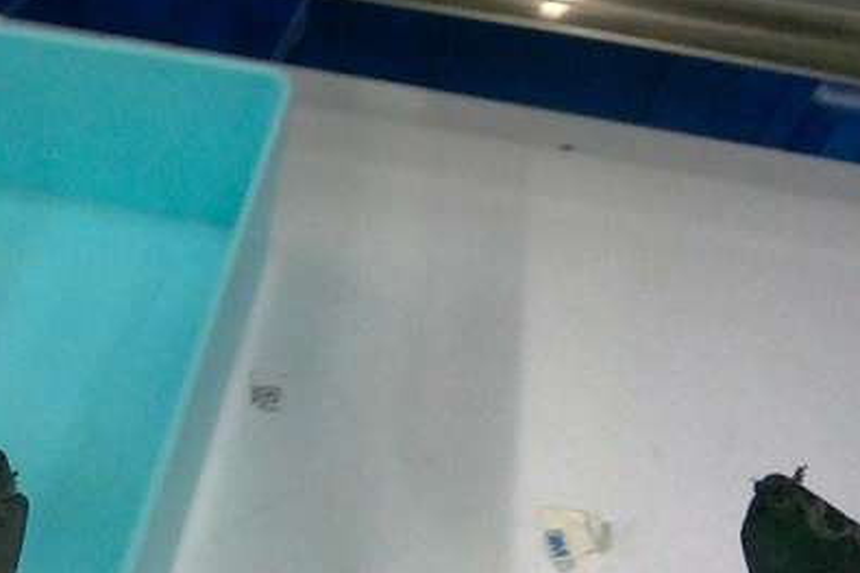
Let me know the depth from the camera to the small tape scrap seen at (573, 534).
35.0 centimetres
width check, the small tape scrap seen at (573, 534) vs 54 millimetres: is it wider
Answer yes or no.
no
